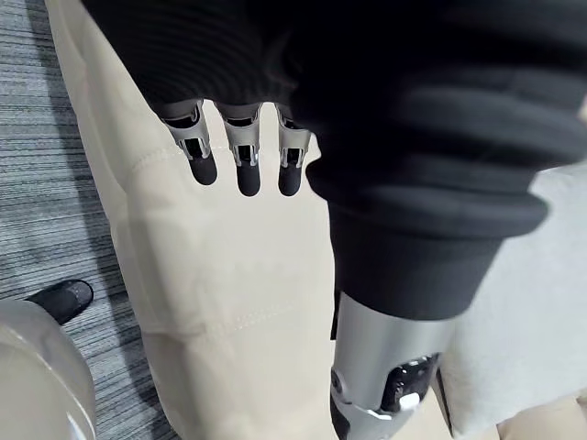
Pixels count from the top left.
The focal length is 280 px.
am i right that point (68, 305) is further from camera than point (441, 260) Yes
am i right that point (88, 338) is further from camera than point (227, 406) Yes
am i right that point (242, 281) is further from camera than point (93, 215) No
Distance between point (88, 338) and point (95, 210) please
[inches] 9.9 inches
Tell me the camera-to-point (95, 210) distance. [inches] 22.5 inches
